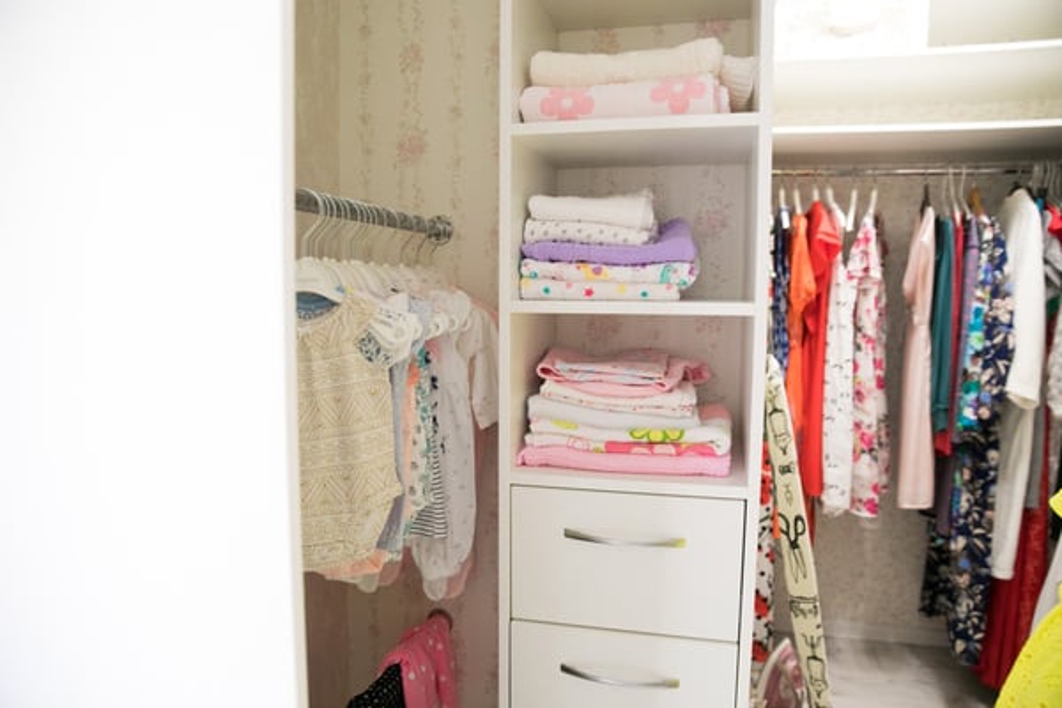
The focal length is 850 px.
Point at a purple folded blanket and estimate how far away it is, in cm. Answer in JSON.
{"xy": [622, 255], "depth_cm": 151.0}
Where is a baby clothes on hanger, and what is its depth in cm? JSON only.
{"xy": [344, 436], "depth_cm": 131.0}
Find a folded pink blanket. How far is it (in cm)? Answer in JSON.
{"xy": [623, 462], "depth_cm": 152.9}
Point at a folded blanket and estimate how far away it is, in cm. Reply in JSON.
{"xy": [648, 68], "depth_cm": 149.5}
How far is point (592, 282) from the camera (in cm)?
151.9
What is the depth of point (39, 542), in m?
0.87
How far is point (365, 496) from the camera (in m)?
1.32
